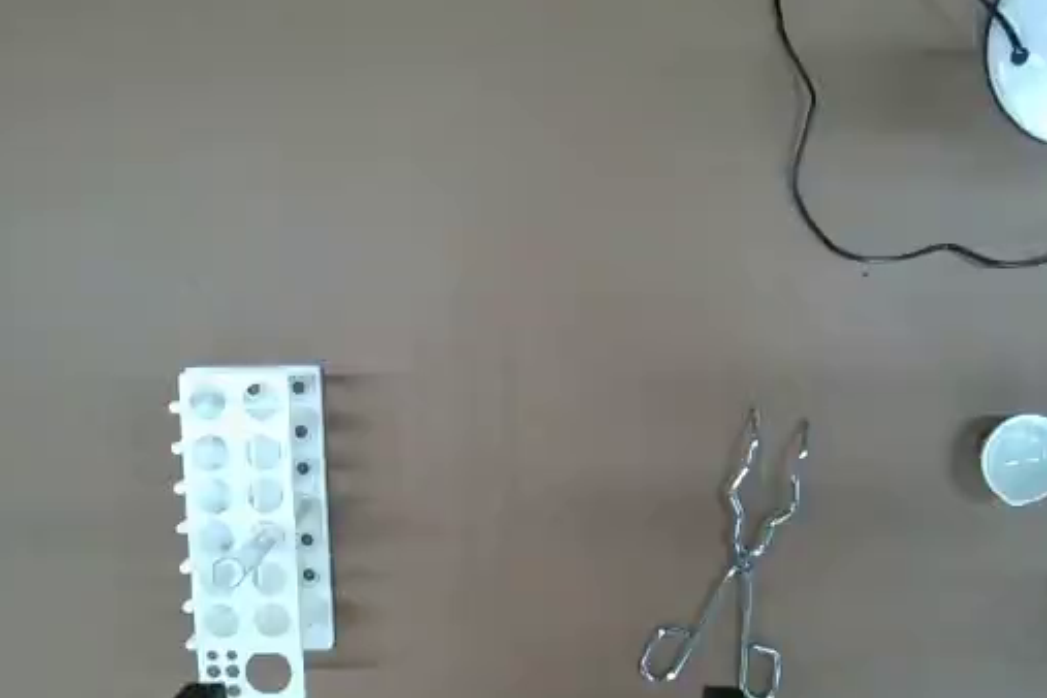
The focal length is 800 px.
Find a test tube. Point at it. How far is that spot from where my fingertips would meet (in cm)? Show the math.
Where the fingertips would meet: at (471, 696), depth: about 15.6 cm
Test tube: at (232, 568), depth: about 51.8 cm
Ahead = object depth - fingertip depth = 51.8 - 15.6 = 36.2 cm
Right of the fingertips: about -17.4 cm
Down from the fingertips: about 3.5 cm
Straight-line distance = sqrt(ahead^2 + right^2 + down^2) = sqrt(36.2^2 + (-17.4)^2 + 3.5^2) = 40.3 cm
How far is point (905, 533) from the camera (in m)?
0.619
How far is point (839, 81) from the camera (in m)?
0.571
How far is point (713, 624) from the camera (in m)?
0.628
